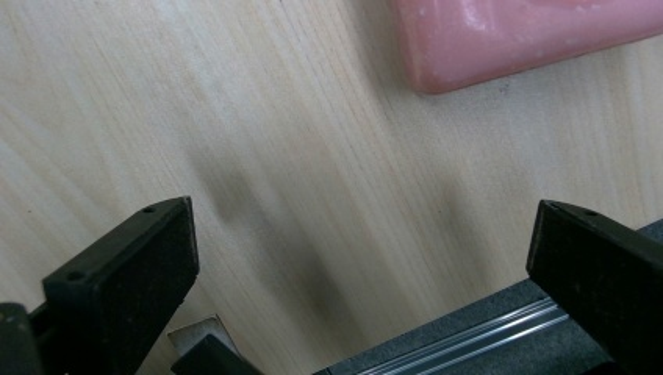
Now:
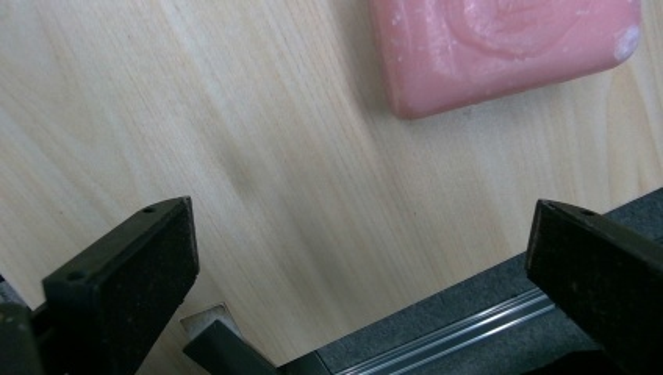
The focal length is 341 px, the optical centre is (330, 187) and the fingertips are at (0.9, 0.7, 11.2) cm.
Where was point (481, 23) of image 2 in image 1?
out of view
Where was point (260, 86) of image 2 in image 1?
[252, 60]
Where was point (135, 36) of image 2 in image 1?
[104, 5]
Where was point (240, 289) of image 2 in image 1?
[234, 300]
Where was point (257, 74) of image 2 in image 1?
[248, 45]
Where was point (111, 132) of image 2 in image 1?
[82, 117]
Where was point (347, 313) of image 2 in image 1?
[360, 328]
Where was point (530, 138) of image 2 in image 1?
[584, 119]
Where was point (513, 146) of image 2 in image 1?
[562, 129]
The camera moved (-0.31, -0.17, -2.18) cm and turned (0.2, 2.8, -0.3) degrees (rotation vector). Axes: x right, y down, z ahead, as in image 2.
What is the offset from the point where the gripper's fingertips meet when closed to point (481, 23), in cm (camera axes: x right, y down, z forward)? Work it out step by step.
Match in image 1: out of view, so can't triangulate
Depth by eye ~ 9.6 cm
Right of the camera = (x - centre x) * depth / focal length = (481 - 330) * 9.6 / 341 = 4.3 cm
Down from the camera = (y - centre y) * depth / focal length = (23 - 187) * 9.6 / 341 = -4.6 cm
Offset = (right, down, depth) - fingertips = (4.3, -4.6, 9.6) - (0.9, 0.7, 11.2) = (3.4, -5.3, -1.6) cm
Between the fingers? no
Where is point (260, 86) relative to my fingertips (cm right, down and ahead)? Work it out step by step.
Match in image 1: (252, 60)
Lens distortion: small
With the camera's turn undone = (252, 60) rotated by (-0.2, -2.8, 0.3) degrees = (235, 59)
Parallax in y = 59 - 86 = -27 px
Pixels from centre = 59 - 187 = -128 px
Depth = (focal length * move down - pixels from centre * move ahead) / parallax = (341 * (-0.17) - (-128) * (-2.18)) / (-27) = (-57.97 - 279.04) / (-27) = -337.01 / (-27) = 12.5 cm
Right of the camera = (x - centre x) * depth / focal length = (260 - 330) * 12.5 / 341 = -2.6 cm
Down from the camera = (y - centre y) * depth / focal length = (86 - 187) * 12.5 / 341 = -3.7 cm
Offset = (right, down, depth) - fingertips = (-2.6, -3.7, 12.5) - (0.9, 0.7, 11.2) = (-3.5, -4.4, 1.3) cm
Between the fingers? no
